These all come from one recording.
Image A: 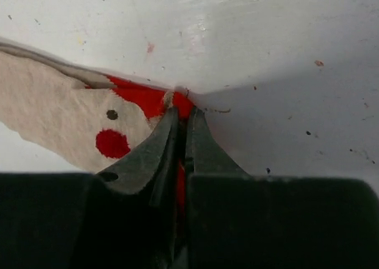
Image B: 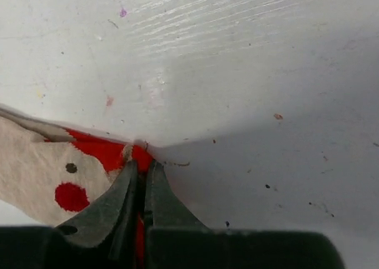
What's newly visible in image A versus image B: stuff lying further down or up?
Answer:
down
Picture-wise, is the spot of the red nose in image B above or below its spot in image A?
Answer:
below
